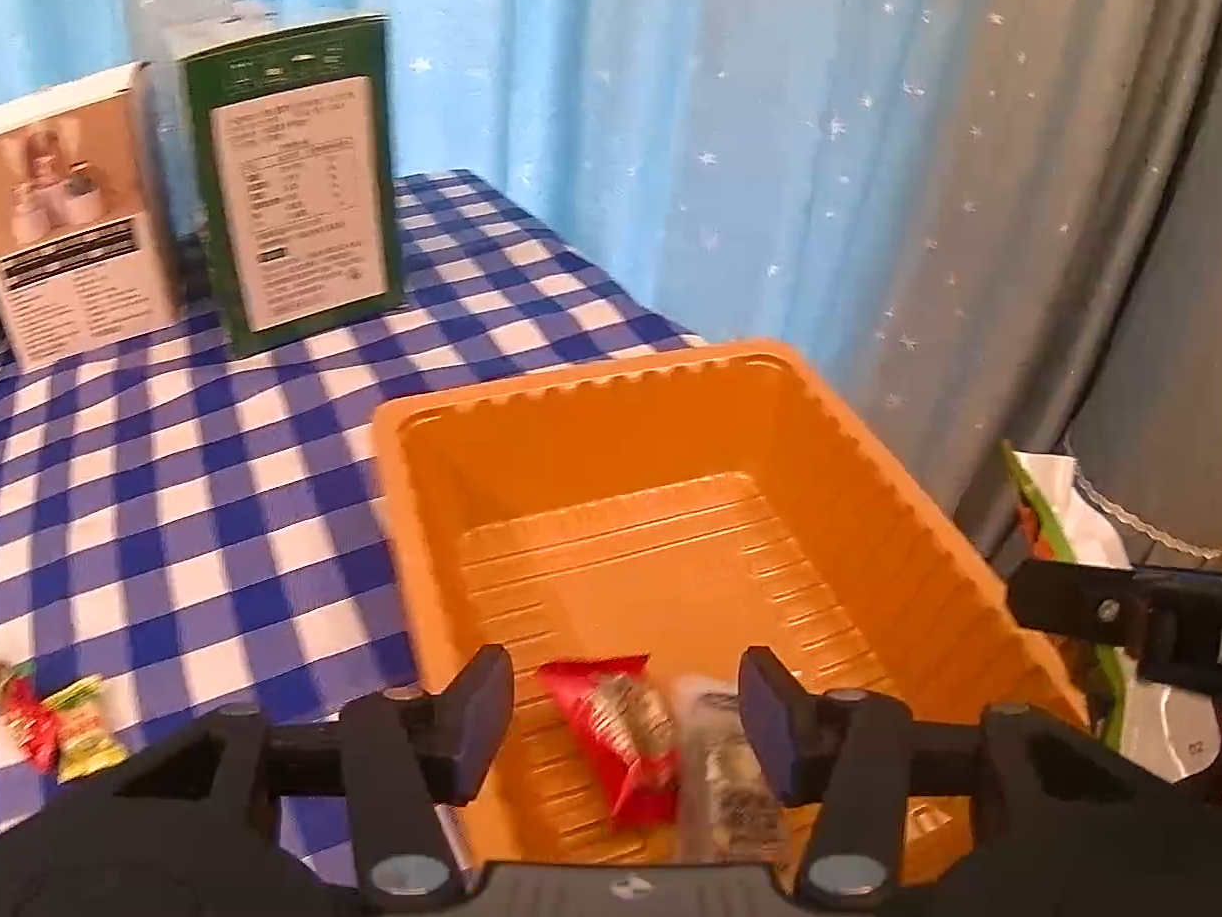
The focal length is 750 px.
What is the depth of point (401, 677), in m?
0.293
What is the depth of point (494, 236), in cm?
58.2
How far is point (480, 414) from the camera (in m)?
0.327
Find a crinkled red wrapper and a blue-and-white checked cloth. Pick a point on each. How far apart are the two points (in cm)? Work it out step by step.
Crinkled red wrapper: pixel (596, 693), depth ~ 25.8 cm
Blue-and-white checked cloth: pixel (157, 512), depth ~ 33.7 cm
Offset across the image ~ 24.3 cm
Depth offset = 33.7 - 25.8 = 7.9 cm
Straight-line distance = sqrt(offset across the image**2 + depth offset**2) = sqrt(24.3**2 + 7.9**2) = 25.6 cm
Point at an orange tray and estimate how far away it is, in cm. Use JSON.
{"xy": [690, 508], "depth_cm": 37.7}
